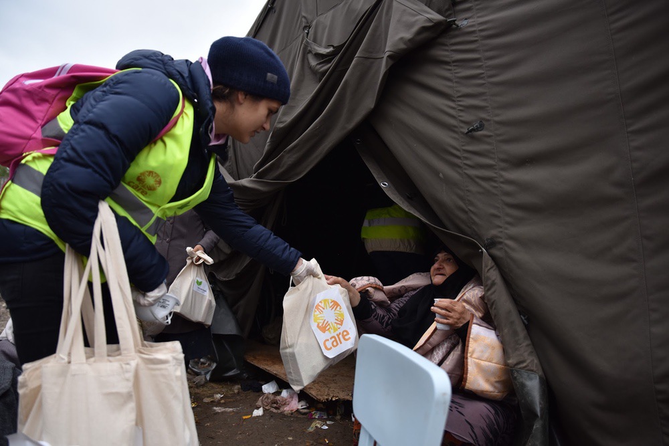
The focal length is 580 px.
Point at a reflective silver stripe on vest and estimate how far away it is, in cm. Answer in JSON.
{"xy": [118, 196], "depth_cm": 123.1}
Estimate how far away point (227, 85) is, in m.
1.44
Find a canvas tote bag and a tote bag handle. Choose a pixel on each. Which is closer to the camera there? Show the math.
Canvas tote bag: at (316, 328), depth ≈ 189.3 cm
Tote bag handle: at (115, 289), depth ≈ 115.1 cm
Comparison: 115.1 < 189.3
Closer to the camera: tote bag handle
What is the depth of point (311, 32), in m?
2.49
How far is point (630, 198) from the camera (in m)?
1.46
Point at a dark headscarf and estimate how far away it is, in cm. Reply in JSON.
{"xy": [425, 299], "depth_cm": 209.4}
